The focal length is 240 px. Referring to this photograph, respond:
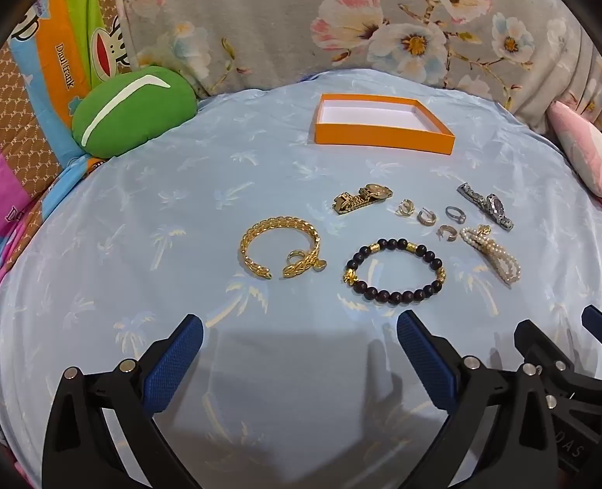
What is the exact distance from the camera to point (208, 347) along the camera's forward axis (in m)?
0.128

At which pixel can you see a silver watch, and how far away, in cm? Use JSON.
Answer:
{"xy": [488, 206], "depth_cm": 18.8}

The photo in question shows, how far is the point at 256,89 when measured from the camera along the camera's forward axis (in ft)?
1.754

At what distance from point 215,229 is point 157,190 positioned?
0.452 feet

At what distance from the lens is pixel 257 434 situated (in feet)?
0.303

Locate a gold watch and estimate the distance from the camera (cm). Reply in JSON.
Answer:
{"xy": [362, 198], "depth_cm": 21.3}

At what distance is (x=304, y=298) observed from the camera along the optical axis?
0.149 metres

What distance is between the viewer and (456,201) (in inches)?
8.25

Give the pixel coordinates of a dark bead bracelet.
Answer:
[395,270]

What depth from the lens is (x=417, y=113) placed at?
39.7 centimetres

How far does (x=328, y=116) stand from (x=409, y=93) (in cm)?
22.5

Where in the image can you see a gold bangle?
(279, 251)

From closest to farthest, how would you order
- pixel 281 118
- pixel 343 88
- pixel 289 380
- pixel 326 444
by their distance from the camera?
pixel 326 444
pixel 289 380
pixel 281 118
pixel 343 88

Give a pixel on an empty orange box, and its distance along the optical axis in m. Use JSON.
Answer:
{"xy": [383, 135], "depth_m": 0.287}

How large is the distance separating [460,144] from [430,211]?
0.243 m

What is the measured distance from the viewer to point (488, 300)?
0.130m

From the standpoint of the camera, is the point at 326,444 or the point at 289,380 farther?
the point at 289,380

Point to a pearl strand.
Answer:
(492, 252)

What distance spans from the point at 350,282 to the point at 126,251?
0.685 ft

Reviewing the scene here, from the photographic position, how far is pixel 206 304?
5.89 inches

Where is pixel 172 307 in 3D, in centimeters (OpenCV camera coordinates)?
(-9.1, 4.5, 14.8)

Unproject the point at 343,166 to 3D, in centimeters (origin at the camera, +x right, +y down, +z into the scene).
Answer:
(5.0, -9.1, 26.4)

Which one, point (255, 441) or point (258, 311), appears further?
point (258, 311)
